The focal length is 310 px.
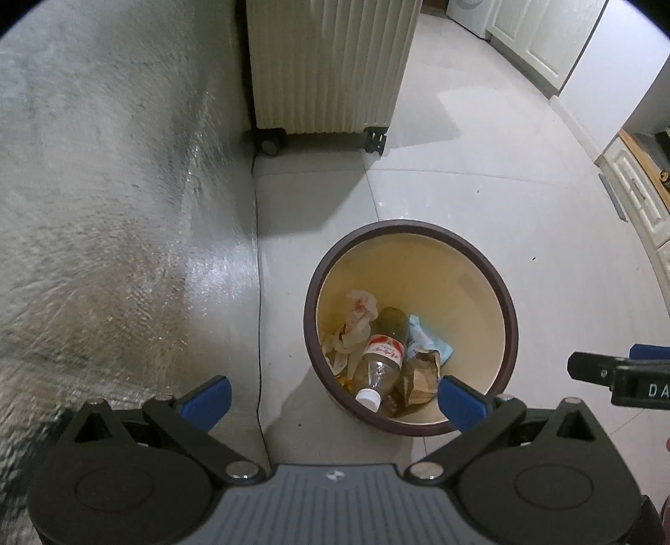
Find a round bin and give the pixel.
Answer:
[408, 225]

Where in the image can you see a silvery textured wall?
(104, 209)

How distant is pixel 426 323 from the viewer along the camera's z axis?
1.639 feet

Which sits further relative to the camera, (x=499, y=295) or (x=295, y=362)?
(x=295, y=362)

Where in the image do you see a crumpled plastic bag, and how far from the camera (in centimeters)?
[356,318], 45.1 centimeters

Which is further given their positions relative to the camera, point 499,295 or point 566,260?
point 566,260

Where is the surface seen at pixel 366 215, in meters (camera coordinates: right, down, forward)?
(0.072, -0.205, 0.684)

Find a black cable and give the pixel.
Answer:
(258, 335)

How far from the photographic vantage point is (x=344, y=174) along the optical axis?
72.7 cm

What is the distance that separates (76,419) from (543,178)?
1195mm

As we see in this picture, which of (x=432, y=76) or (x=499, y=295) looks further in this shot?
(x=432, y=76)

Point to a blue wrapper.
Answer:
(426, 342)

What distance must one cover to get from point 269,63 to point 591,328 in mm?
1005

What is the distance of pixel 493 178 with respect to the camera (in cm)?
78.4

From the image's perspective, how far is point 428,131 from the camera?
838 millimetres

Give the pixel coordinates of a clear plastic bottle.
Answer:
[379, 364]

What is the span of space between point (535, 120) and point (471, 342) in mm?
1277

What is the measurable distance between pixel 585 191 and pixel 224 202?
4.088 ft

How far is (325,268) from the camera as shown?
0.331m

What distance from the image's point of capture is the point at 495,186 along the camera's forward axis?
2.535 feet

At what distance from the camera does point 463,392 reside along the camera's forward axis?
0.372 ft

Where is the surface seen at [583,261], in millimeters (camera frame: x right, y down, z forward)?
(746, -136, 712)

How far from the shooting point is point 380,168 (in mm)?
747
